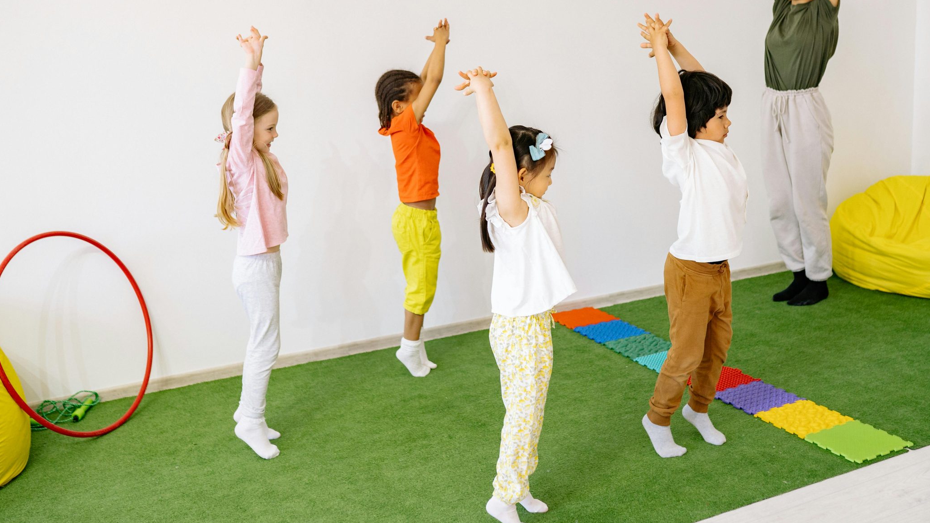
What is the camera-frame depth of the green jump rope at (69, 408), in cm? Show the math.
Edges: (31, 418), (99, 401)
Real size parallel to the image plane: about 26.1 cm
Size in pixels = sqrt((99 - 31)^2 + (418 - 401)^2) = 70 px
Focal length: about 810 px
Distance from the camera = focal length * real size / size in pixels = 810 * 26.1 / 70 = 302.0 cm
